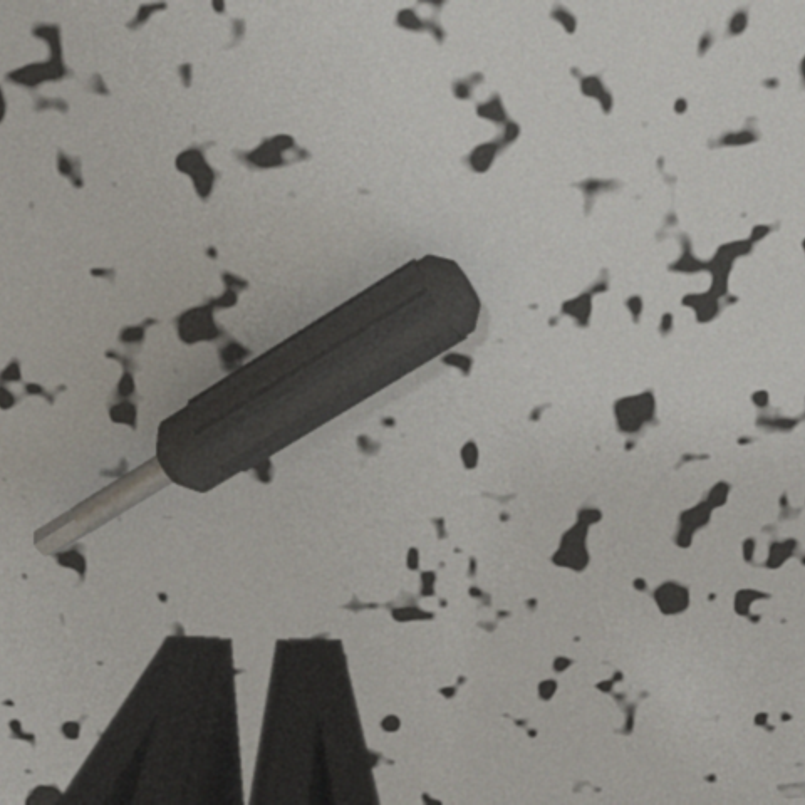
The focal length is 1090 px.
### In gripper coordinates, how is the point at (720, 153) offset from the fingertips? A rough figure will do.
Head 6 centimetres to the right, 1 centimetre up and 12 centimetres forward.

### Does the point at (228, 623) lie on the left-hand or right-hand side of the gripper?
Left, no doubt.

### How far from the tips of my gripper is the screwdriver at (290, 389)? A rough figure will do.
Estimated at 11 centimetres.

